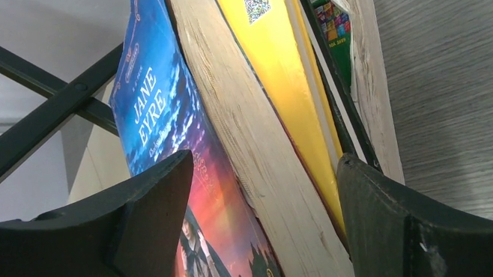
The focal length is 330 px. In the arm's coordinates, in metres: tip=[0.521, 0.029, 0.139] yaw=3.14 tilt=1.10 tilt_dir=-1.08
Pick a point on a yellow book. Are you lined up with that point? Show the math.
Yellow book: at (258, 2)
Spot straight below the gripper: (262, 157)
Offset right in the picture ≈ -0.019 m
Offset up in the picture ≈ 0.083 m
Picture right, in the arm's axes = (cos(yaw), sin(yaw)) = (cos(3.14), sin(3.14)) = (-1.000, 0.002)
Picture up, in the arm's axes = (-sin(yaw), cos(yaw)) = (-0.002, -1.000)
Move = offset right · picture right + offset up · picture up = -0.019 · (-1.000, 0.002) + 0.083 · (-0.002, -1.000) = (0.019, -0.083) m
Target = tip + move = (0.521, 0.029) + (0.019, -0.083) = (0.540, -0.054) m
Distance to move = √(0.019² + (-0.083)²) = 0.085 m
Lined up (within 0.02 m)? 0.085 ≥ 0.02, so no
